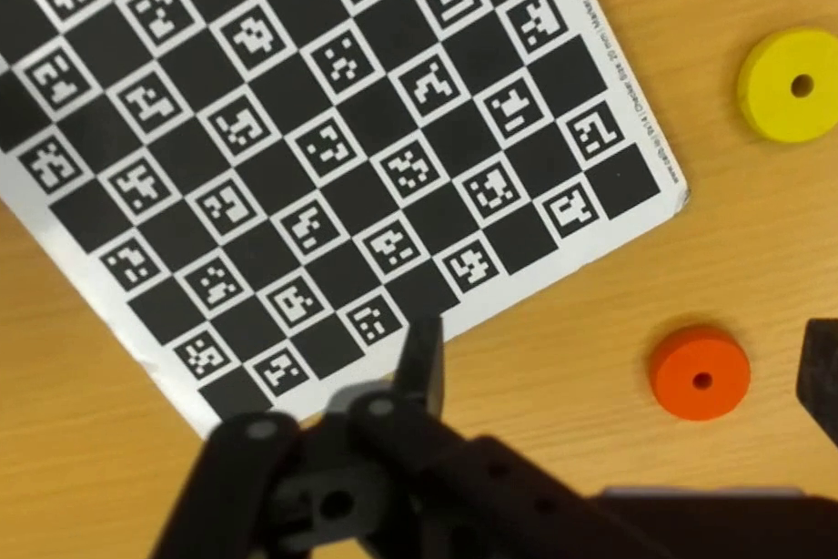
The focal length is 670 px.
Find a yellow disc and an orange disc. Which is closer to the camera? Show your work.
Yellow disc: pixel (797, 77), depth ~ 21.8 cm
Orange disc: pixel (700, 366), depth ~ 25.0 cm
Comparison: 21.8 < 25.0
Answer: yellow disc
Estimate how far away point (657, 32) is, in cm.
21.9
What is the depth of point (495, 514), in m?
0.083
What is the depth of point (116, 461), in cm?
28.0
